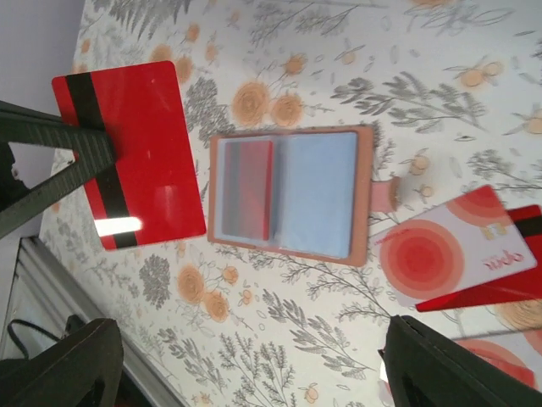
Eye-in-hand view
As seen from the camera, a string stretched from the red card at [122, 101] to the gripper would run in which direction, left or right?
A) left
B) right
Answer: B
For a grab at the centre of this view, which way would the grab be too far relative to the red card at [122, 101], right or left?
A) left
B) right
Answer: B
